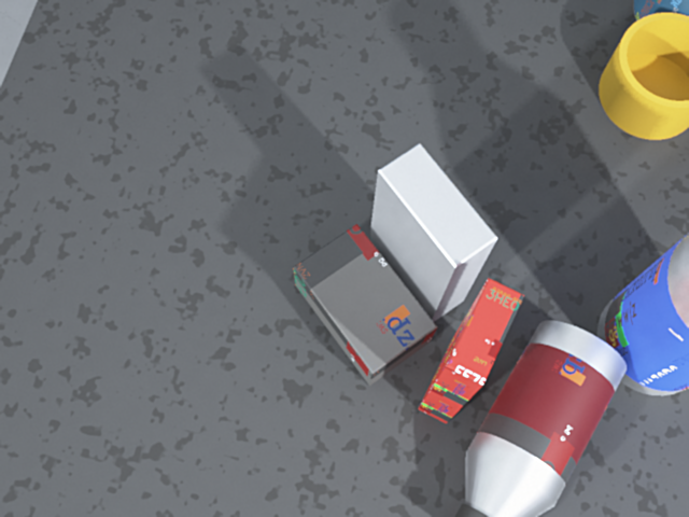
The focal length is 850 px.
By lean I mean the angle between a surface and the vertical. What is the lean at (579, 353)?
84 deg
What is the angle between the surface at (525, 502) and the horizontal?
40 deg
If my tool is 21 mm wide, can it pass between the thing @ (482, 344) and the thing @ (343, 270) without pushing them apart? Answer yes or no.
No
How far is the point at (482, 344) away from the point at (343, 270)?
122 mm
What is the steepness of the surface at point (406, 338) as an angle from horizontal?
1 deg
